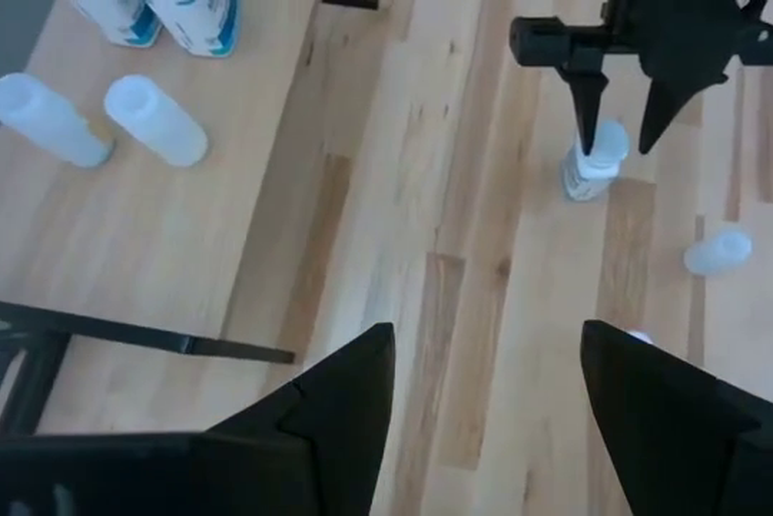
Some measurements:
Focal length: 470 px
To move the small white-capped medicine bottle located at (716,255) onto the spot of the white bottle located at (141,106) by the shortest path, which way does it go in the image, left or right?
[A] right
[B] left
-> [B]
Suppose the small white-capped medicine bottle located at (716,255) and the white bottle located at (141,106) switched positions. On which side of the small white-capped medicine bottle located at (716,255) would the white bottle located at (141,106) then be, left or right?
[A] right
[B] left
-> [A]
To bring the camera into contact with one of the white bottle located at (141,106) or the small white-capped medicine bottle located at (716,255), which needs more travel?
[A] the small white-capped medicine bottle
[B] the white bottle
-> [A]
